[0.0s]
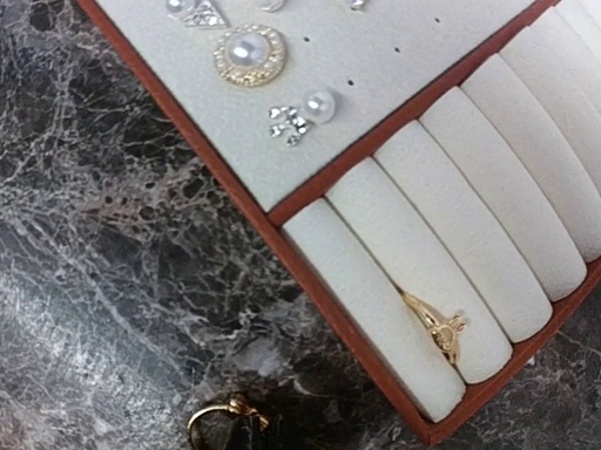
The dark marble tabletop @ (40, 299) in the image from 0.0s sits 9.7cm from the camera.
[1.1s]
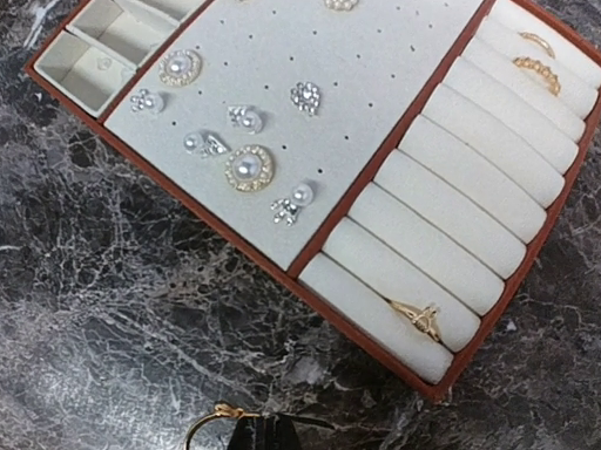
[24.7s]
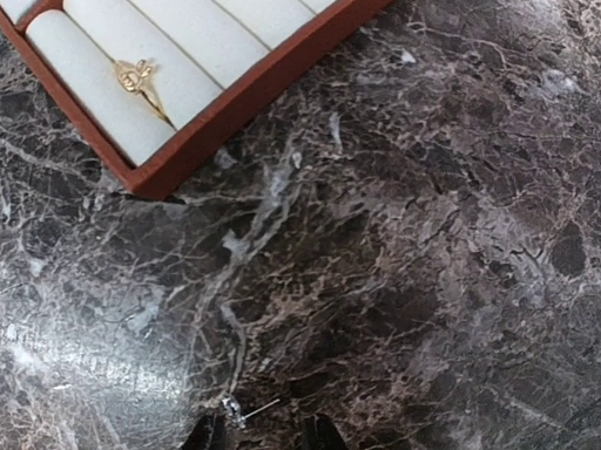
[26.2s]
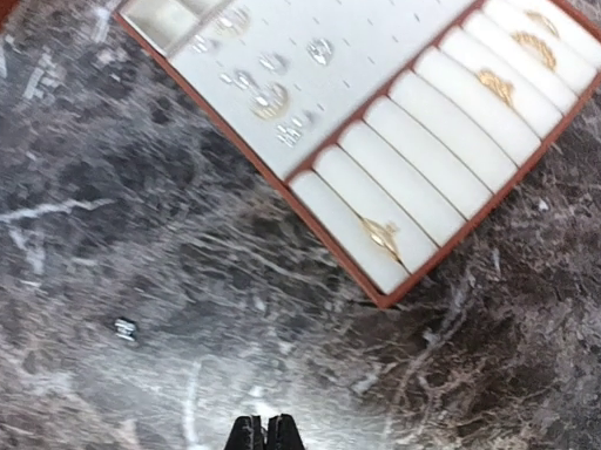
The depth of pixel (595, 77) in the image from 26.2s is 12.9cm.
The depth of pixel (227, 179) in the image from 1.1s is 12.6cm.
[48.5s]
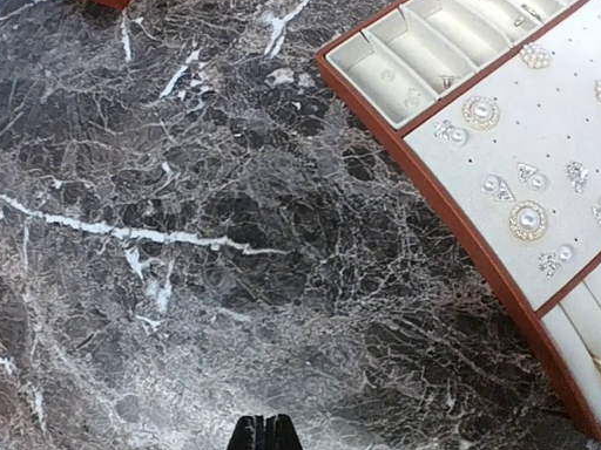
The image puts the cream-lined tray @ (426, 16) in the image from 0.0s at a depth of 8.4cm.
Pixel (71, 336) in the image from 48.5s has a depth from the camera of 20.7cm.
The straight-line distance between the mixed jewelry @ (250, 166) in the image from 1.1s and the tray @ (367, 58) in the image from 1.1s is 5.7cm.
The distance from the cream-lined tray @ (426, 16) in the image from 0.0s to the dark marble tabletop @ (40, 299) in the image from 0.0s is 12.7cm.
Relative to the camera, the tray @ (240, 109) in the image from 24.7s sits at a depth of 9.0cm.
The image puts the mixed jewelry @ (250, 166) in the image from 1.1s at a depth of 12.3cm.
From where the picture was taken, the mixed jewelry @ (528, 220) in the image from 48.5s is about 13.9cm away.
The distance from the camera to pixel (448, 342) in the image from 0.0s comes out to 8.0cm.
